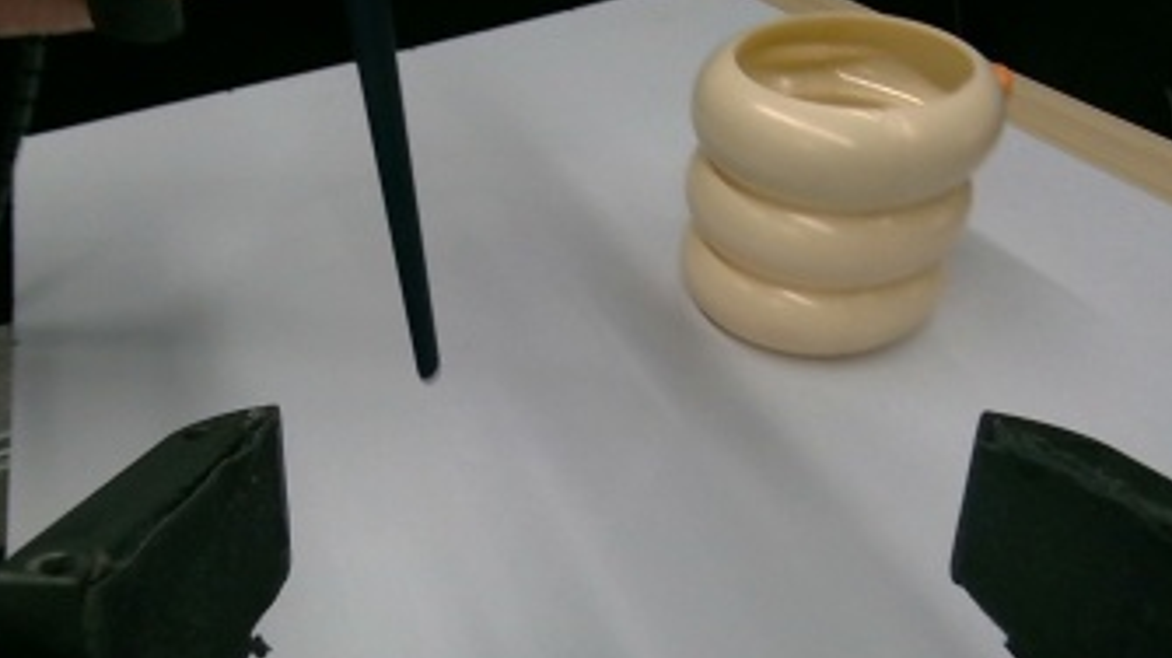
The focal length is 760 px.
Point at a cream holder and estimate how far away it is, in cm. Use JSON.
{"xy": [869, 131], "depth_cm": 23.0}
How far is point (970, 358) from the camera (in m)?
0.291
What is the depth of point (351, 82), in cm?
49.1
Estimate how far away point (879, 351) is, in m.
0.296
